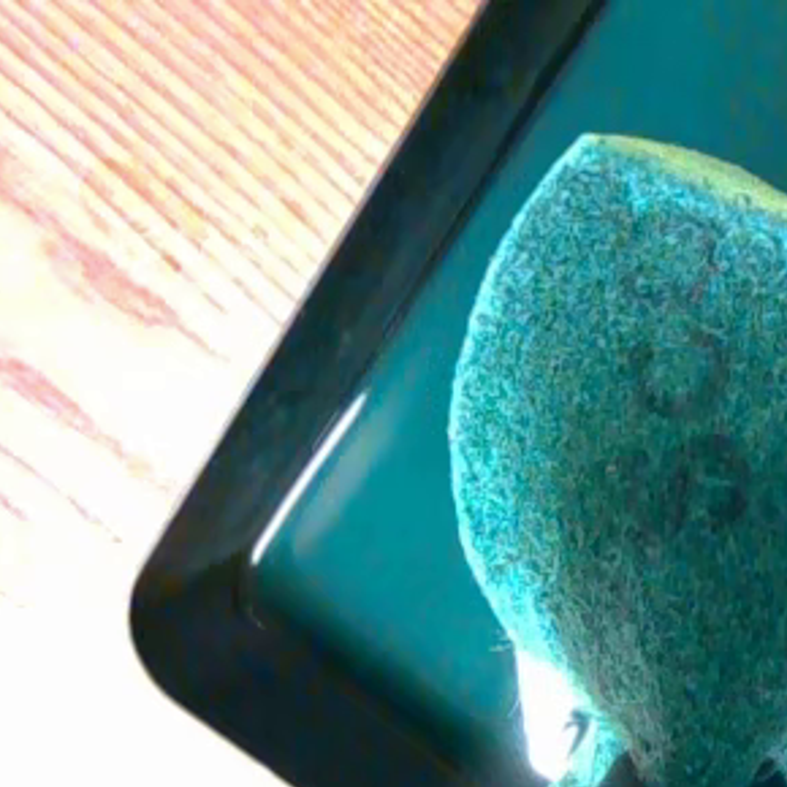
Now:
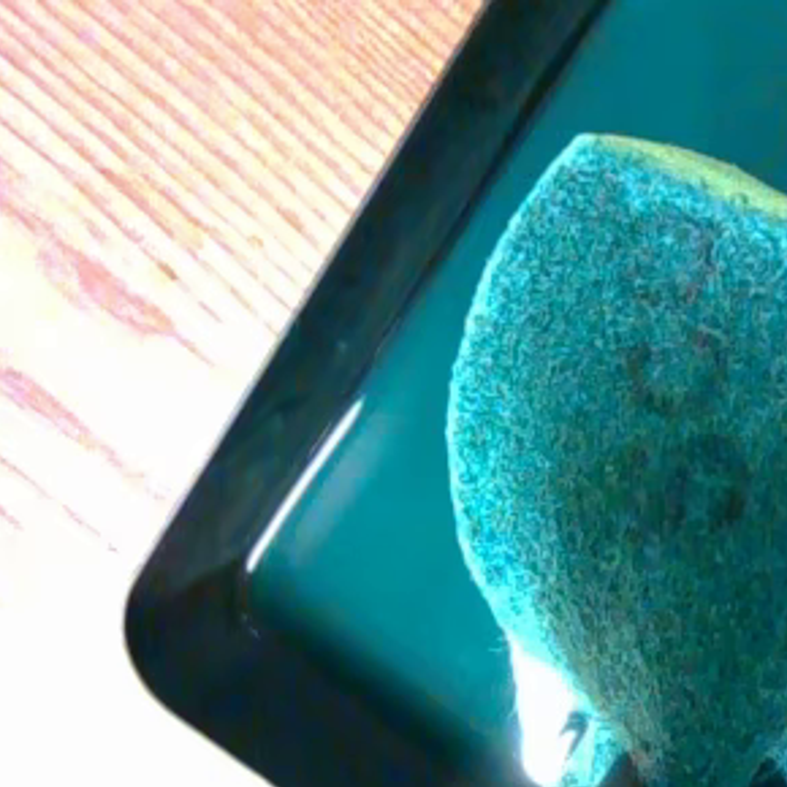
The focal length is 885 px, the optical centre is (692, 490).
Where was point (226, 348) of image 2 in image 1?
[231, 339]
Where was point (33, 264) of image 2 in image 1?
[37, 255]
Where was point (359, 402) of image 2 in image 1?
[363, 394]
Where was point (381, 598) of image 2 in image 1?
[385, 590]
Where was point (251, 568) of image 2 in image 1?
[255, 560]
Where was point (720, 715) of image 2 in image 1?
moved
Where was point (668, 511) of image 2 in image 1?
moved
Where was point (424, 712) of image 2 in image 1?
[429, 704]
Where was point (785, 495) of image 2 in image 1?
moved
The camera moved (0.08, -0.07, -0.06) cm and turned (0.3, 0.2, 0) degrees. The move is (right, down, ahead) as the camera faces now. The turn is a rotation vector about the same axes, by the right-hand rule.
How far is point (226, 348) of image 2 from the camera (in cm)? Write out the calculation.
Match in image 1: (231, 339)
Lens distortion: small
Corrected for the turn = (231, 339) rotated by (-0.3, -0.2, 0) degrees = (227, 343)
Parallax in y = 343 − 348 = -5 px, too small to triangulate
Estimated depth ≈ 23.8 cm
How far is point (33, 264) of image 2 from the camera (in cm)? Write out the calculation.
Match in image 1: (37, 255)
Lens distortion: too large to triangulate
Estimated depth ≈ 23.9 cm
